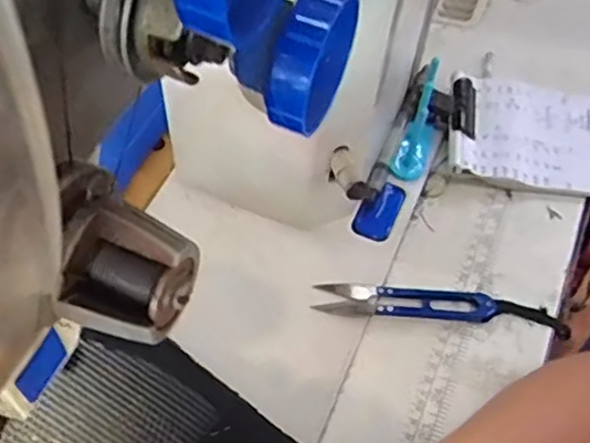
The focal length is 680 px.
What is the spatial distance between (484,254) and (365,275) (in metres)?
0.089

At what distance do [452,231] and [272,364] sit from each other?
6.90 inches

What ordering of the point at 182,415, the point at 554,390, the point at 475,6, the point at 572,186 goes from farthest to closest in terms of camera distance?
the point at 475,6
the point at 572,186
the point at 554,390
the point at 182,415

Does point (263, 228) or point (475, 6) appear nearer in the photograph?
point (263, 228)

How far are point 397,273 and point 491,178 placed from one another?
108 millimetres

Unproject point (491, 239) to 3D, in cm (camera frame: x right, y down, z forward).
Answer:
(14.5, 1.3, 50.0)

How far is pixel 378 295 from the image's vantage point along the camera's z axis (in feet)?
1.521

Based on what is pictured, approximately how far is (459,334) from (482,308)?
2.4 cm

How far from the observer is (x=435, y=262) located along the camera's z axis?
1.622 ft

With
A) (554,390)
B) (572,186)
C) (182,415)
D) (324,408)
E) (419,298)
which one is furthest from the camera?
(572,186)

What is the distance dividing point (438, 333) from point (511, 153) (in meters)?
0.170

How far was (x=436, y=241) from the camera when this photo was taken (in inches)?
19.81

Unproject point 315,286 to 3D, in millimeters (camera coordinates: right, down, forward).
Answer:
(14, 45, 468)

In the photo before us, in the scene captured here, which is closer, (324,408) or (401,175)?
(324,408)

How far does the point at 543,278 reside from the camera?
47.0 cm

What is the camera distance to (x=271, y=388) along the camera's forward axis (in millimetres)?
418

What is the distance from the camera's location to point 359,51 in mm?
371

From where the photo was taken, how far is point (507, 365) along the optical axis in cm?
43.0

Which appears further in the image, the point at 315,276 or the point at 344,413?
the point at 315,276

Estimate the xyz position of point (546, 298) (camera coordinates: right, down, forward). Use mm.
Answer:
(171, 53, 458)

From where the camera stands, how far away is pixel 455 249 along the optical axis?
49.7 centimetres

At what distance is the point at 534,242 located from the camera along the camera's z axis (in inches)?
19.45

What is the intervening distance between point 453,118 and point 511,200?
0.084m
